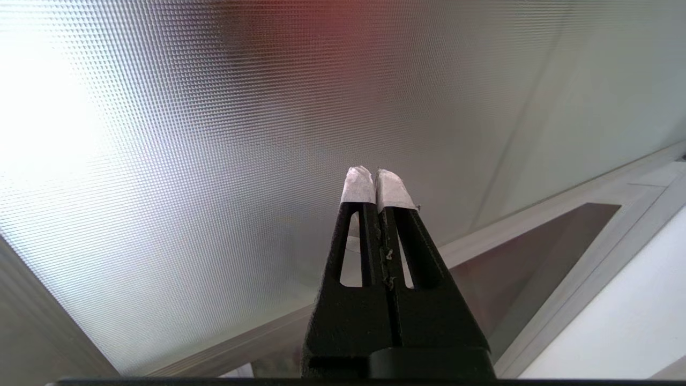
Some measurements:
Pixel (656, 309) — depth?
Options: 94.4 cm | 45.4 cm | 196.1 cm
Answer: 45.4 cm
Pixel (629, 233) closer than pixel (543, 291)?
Options: No | Yes
Answer: Yes
Let me check the distance from pixel (629, 233) to pixel (656, 309).
Options: 7.3 cm | 10.6 cm
Answer: 10.6 cm
Give an estimate of the distance between pixel (543, 291) and pixel (559, 324).
Options: 27.1 cm | 17.5 cm | 11.3 cm
Answer: 11.3 cm
Taking pixel (620, 297) as the reference, how far behind it is pixel (559, 324) in depth?
Options: 1.6 cm | 3.0 cm | 10.4 cm | 5.6 cm
Answer: 10.4 cm
